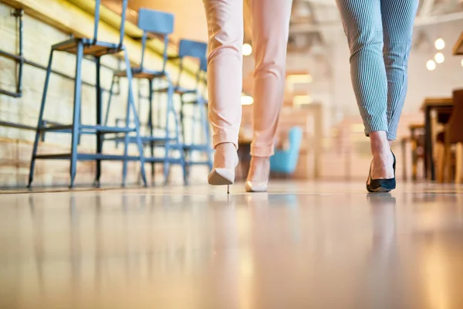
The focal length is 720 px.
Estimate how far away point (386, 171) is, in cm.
255.7
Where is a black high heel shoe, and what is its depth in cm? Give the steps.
Position in the image: (381, 182)
Endpoints: (369, 191), (395, 164)
Apparent size = √((395 - 369)² + (191 - 164)²) = 37 px
Real size ≈ 13.6 cm
Distance = focal length × real size / apparent size = 720 × 13.6 / 37 = 264.6 cm
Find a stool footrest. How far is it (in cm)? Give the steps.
Position in the image: (88, 157)
Endpoints: (34, 157), (139, 157)
Apparent size = 139 - 34 = 105 px
Real size ≈ 53.7 cm
Distance = focal length × real size / apparent size = 720 × 53.7 / 105 = 368.2 cm
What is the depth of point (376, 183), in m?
2.581
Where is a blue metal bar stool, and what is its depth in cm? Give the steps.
Position in the image: (162, 75)
Endpoints: (150, 10), (165, 181)
Apparent size = √((165 - 150)² + (181 - 10)²) = 172 px
Real size ≈ 110.7 cm
Distance = focal length × real size / apparent size = 720 × 110.7 / 172 = 463.4 cm
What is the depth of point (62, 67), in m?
4.627
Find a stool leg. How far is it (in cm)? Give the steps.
Position in the image: (76, 112)
Endpoints: (72, 186), (80, 42)
Apparent size = √((80 - 72)² + (186 - 42)²) = 144 px
Real size ≈ 72.5 cm
Distance = focal length × real size / apparent size = 720 × 72.5 / 144 = 362.5 cm
